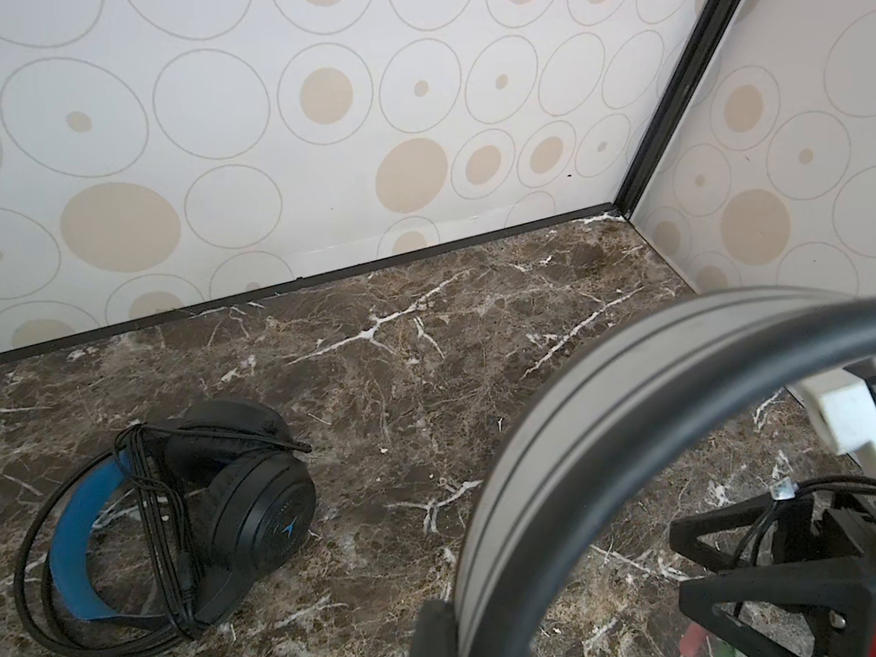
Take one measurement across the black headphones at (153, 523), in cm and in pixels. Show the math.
Actual size: about 17.8 cm
Edges: (92, 458), (234, 609)
Size in the image = sqrt((234 - 92)^2 + (609 - 458)^2) = 207 px
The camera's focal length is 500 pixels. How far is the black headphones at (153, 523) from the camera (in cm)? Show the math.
Distance = focal length * actual size / size in the image = 500 * 17.8 / 207 = 43.0 cm
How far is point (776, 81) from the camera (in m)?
0.658
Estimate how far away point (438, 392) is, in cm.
58.5
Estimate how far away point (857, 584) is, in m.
0.207
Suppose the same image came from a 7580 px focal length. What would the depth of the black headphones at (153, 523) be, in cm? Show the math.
Distance = focal length * actual size / size in the image = 7580 * 17.8 / 207 = 651.8 cm
